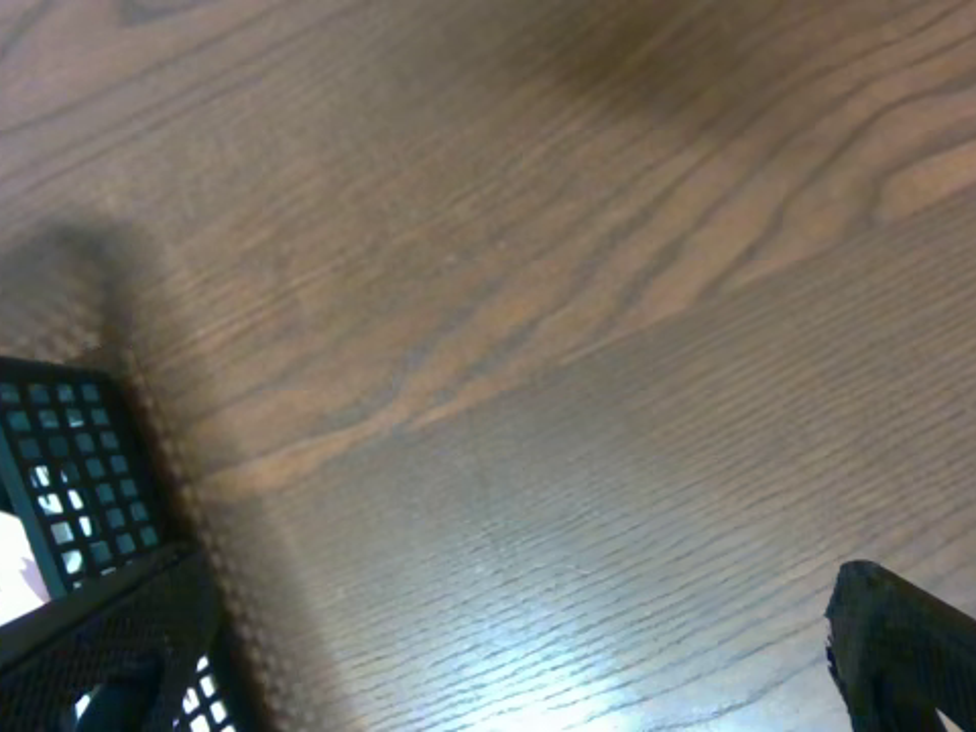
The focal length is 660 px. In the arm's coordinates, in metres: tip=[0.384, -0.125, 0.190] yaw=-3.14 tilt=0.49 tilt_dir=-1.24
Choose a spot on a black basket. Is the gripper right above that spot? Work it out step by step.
Black basket: pixel (5, 434)
Spot straight below the gripper: (596, 458)
Error right in the image ~ -0.218 m
Error up in the image ~ 0.011 m
Image right, in the arm's axes = (cos(yaw), sin(yaw)) = (cos(-3.14), sin(-3.14)) = (-1.000, -0.002)
Image up, in the arm's axes = (-sin(yaw), cos(yaw)) = (0.002, -1.000)
Move = error right * image right + error up * image up = -0.218 * (-1.000, -0.002) + 0.011 * (0.002, -1.000) = (0.218, -0.011) m
Goal = tip + move = (0.384, -0.125) + (0.218, -0.011) = (0.602, -0.136) m
Length of the move = sqrt(0.218**2 + (-0.011)**2) = 0.218 m
Lined up (within 0.02 m)? 0.218 >= 0.02, so no
